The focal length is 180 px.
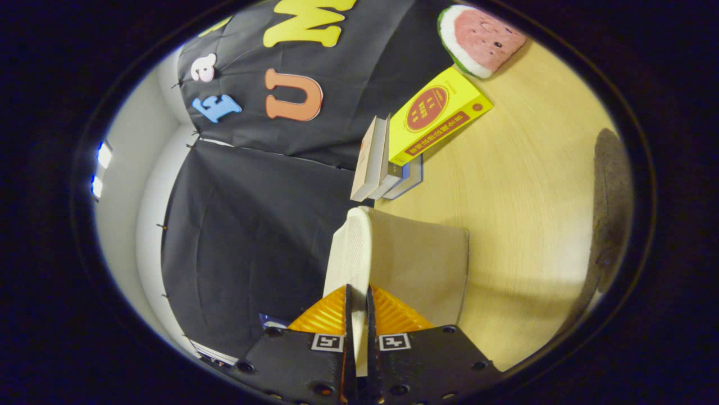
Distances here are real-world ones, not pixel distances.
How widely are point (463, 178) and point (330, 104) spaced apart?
0.683m

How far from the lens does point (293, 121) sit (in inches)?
31.32

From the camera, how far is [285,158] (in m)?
1.038

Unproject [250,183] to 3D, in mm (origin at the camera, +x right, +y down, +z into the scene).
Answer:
(-723, -158, 972)

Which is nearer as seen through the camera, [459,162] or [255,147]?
[459,162]

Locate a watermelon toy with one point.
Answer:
(477, 39)

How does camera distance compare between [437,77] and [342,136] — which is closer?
[437,77]

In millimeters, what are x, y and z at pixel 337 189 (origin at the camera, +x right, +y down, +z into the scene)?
(-160, -105, 1050)

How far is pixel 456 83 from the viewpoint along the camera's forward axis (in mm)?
234

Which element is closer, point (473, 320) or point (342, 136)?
point (473, 320)

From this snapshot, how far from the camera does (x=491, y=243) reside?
0.597 feet

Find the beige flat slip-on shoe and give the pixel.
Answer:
(393, 259)

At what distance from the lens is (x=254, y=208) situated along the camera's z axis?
3.101 feet

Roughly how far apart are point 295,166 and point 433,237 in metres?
1.040

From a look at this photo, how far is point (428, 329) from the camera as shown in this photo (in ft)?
0.212

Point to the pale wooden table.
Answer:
(522, 185)

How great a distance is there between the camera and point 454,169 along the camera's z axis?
297 millimetres

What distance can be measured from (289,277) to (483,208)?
1007mm

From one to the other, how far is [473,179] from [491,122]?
0.396 ft

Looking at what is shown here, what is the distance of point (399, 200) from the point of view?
1.632 feet
